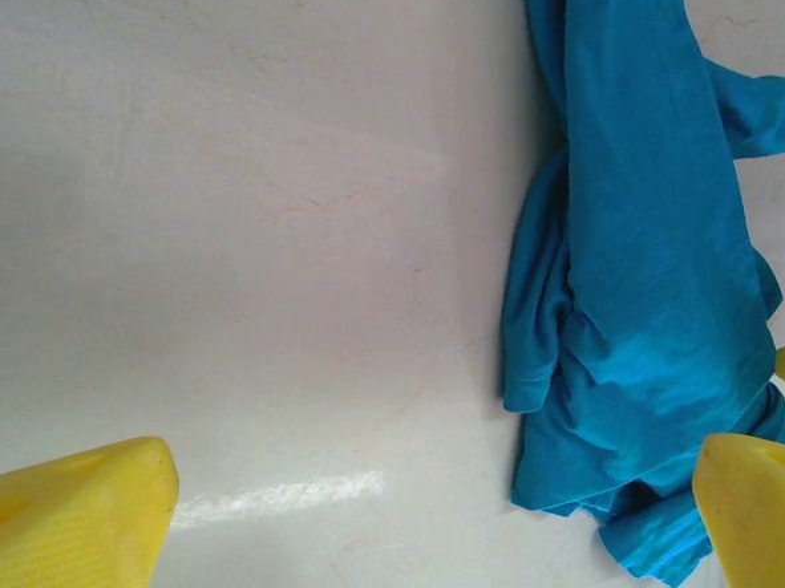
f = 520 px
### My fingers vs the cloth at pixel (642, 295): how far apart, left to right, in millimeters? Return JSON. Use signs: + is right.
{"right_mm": 91}

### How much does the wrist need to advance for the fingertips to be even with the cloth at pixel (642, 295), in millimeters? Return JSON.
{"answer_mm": 130}

